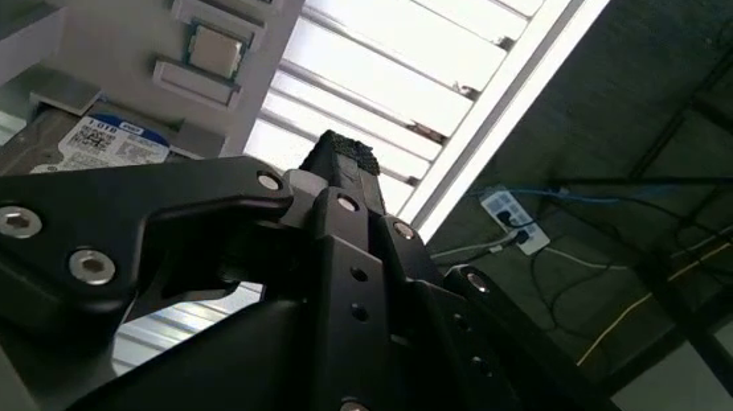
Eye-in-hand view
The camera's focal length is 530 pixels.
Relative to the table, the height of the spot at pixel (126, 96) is zero centimetres.
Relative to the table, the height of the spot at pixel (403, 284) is twenty-seven centimetres.
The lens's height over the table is thirty-five centimetres.
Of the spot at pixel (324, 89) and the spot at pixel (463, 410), the spot at pixel (324, 89) is lower.
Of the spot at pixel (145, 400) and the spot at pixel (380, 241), the spot at pixel (145, 400) is higher.
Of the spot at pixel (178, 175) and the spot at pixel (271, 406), the spot at pixel (271, 406) is higher.
